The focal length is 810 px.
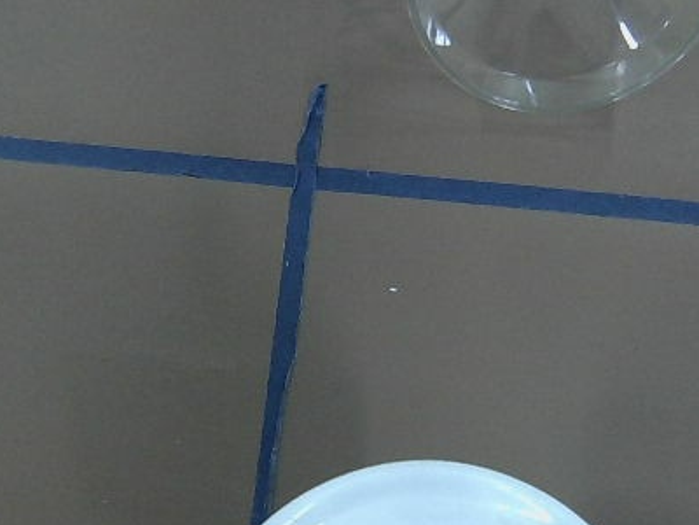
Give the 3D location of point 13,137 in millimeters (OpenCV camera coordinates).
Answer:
(-139, -51, 346)

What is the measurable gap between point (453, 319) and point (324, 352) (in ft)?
0.173

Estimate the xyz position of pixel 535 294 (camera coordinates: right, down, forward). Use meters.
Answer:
(0.074, 0.013, 0.320)

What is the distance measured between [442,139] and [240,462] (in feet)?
0.502

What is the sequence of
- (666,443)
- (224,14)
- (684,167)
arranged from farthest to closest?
(224,14) → (684,167) → (666,443)

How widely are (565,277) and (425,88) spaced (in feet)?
0.317

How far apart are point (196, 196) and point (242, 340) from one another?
0.062 m

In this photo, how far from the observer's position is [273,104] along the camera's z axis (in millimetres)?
343

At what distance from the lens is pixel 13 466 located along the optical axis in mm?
318

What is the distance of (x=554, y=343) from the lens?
0.315m

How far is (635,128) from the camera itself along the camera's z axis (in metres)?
0.332

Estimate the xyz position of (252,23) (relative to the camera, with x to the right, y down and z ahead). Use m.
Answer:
(-0.040, -0.099, 0.352)

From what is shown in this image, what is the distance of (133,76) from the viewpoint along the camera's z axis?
0.349 m

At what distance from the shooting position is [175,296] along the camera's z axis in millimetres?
328

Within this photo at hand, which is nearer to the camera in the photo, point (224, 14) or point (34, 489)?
point (34, 489)

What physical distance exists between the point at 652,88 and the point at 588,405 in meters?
0.133

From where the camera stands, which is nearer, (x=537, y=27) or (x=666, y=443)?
(x=666, y=443)

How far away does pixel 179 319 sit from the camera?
12.83 inches

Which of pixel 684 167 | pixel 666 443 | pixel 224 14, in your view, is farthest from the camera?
pixel 224 14

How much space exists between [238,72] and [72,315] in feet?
0.395

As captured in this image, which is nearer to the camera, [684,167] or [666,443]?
[666,443]

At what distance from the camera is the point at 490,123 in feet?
1.103

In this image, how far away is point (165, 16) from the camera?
354mm
